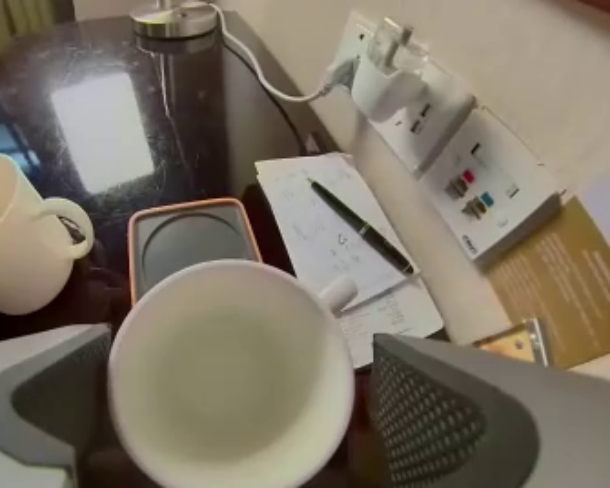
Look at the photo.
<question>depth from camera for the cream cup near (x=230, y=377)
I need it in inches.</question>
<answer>It's 3.9 in away.</answer>
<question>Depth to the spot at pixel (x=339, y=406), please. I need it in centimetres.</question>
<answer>Looks like 10.7 cm.</answer>
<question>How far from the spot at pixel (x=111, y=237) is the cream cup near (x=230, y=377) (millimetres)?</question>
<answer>Approximately 171 mm.</answer>
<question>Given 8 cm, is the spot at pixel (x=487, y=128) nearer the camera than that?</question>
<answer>No.</answer>
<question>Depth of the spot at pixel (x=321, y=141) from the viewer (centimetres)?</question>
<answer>Somewhere near 33.1 cm.</answer>
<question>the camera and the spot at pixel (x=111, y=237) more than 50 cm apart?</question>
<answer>No.</answer>
